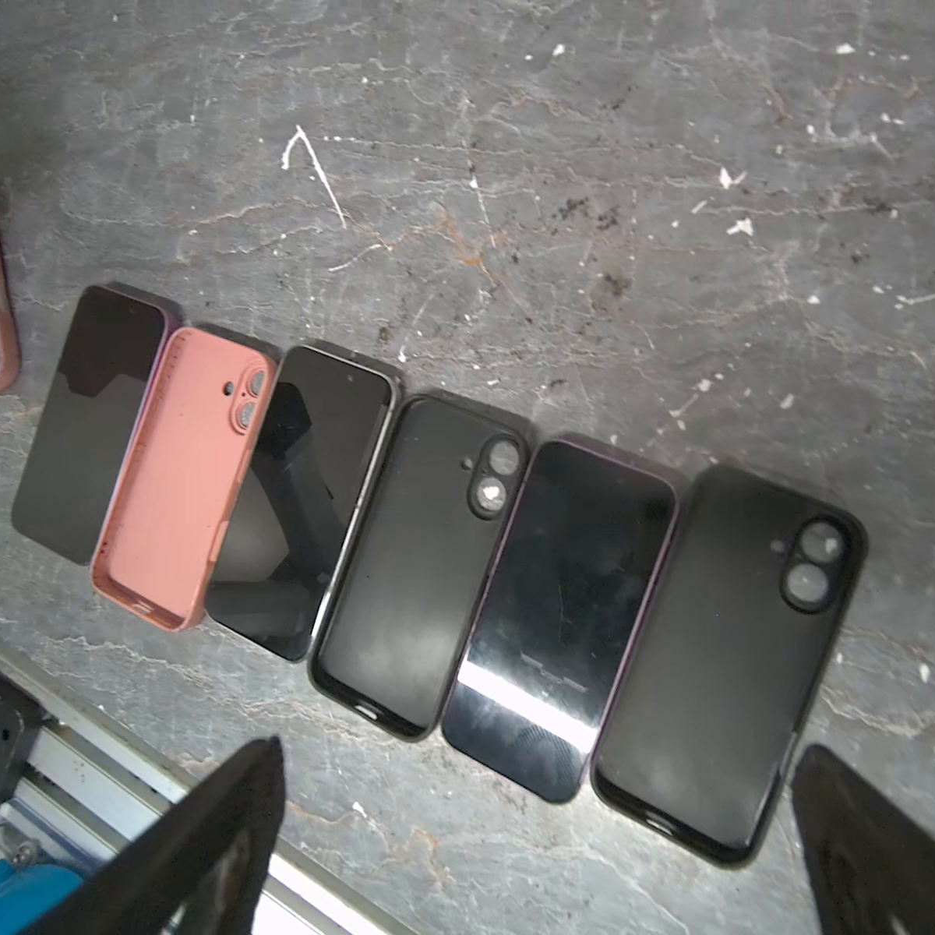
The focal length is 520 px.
Which of the pink phone case seen at (199,423) and the purple-edged phone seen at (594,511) is the closer one to the gripper's fingertips? Answer in JSON.

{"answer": "purple-edged phone"}

The black phone case seen at (713,699) must be brought in line with the gripper. Does it move left or right in the image? Answer in JSON.

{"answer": "left"}

Toward the black phone case seen at (713,699) in the image: is the purple-edged phone moved up or down? Answer in JSON.

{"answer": "down"}

